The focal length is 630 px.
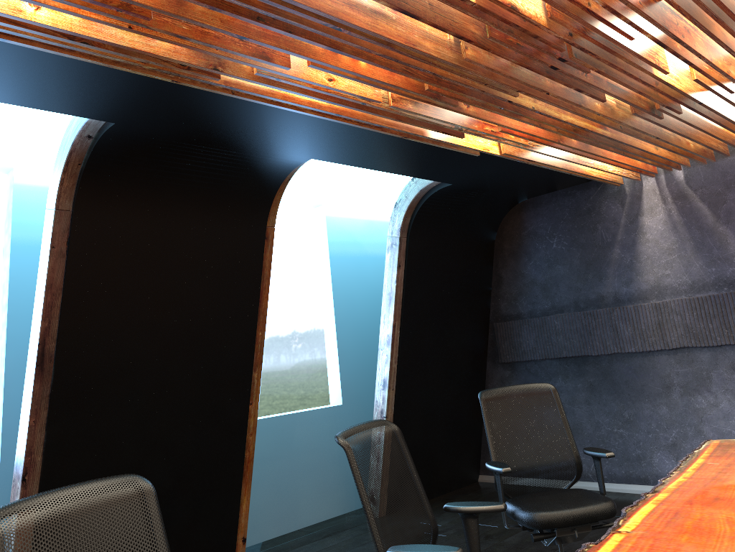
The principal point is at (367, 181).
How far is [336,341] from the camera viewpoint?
6.98m

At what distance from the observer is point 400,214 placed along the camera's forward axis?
640cm

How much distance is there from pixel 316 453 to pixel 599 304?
10.8ft

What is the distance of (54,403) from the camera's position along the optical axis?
4055 millimetres

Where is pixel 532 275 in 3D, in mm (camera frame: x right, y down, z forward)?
(1857, 1060, 7095)

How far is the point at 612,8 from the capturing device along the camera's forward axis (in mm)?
2854

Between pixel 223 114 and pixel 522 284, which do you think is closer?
pixel 223 114

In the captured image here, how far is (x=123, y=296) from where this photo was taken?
172 inches

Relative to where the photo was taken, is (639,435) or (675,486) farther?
(639,435)

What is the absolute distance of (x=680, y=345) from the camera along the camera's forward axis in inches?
232

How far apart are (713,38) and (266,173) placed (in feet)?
10.4

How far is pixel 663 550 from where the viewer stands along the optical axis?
2.04 m

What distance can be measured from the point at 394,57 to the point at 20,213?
360cm

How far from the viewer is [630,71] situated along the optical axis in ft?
11.8

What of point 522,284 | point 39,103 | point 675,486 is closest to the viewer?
point 675,486

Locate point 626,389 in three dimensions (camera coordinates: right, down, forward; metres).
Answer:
(2.56, 2.05, 6.21)

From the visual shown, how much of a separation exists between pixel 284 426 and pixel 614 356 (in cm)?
337

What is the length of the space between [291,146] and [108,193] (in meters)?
1.29

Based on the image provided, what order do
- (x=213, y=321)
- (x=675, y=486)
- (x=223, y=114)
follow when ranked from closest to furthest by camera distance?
1. (x=675, y=486)
2. (x=223, y=114)
3. (x=213, y=321)

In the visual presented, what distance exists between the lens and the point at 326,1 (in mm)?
2647

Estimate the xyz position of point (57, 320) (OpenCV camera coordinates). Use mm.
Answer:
(-2014, 906, 4094)

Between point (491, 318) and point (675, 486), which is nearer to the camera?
point (675, 486)

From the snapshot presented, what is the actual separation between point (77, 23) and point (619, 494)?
6.19 meters
